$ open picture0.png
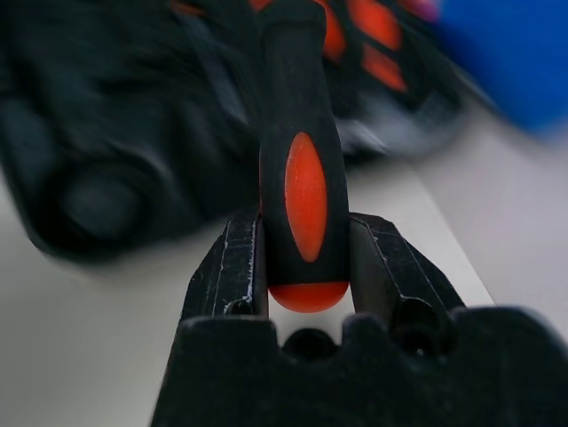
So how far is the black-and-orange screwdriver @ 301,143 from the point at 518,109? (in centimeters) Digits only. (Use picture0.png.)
21.5
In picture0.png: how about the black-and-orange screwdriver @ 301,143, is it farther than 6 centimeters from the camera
Yes.
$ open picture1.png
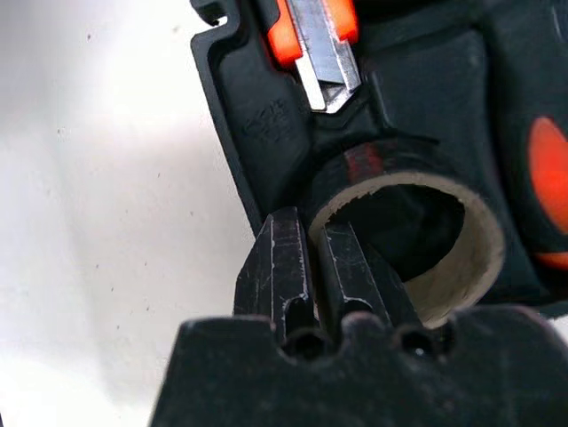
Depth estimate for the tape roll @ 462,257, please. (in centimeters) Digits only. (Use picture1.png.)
10.2
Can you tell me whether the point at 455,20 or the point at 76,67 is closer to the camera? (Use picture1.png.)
point at 455,20
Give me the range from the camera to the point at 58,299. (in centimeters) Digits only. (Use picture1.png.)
13.1
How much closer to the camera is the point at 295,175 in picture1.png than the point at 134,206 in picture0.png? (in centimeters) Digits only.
6.1
